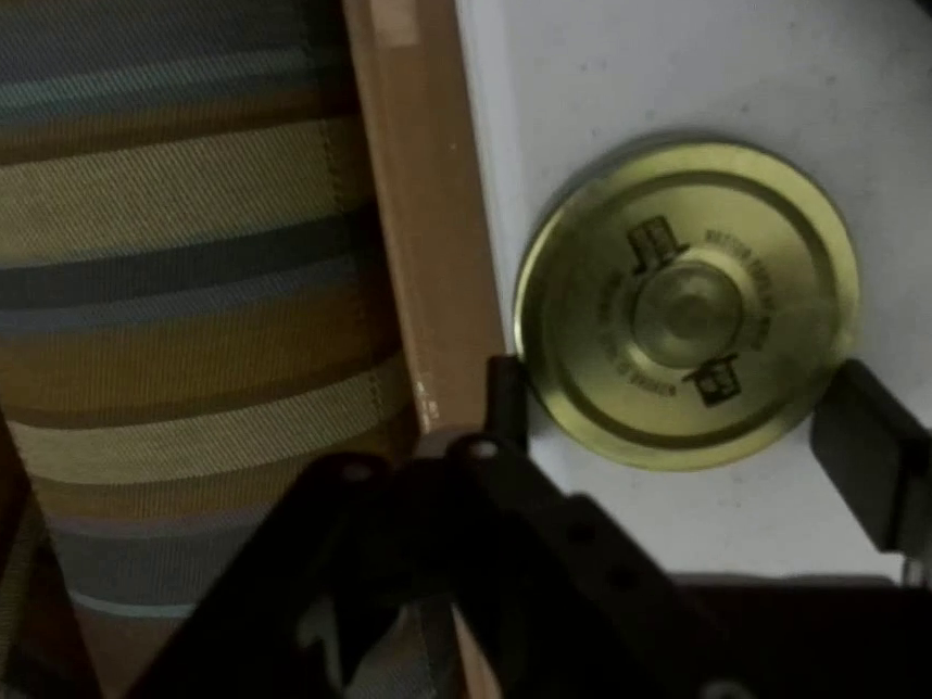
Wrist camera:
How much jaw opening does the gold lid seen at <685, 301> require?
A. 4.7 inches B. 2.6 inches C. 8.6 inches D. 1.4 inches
B
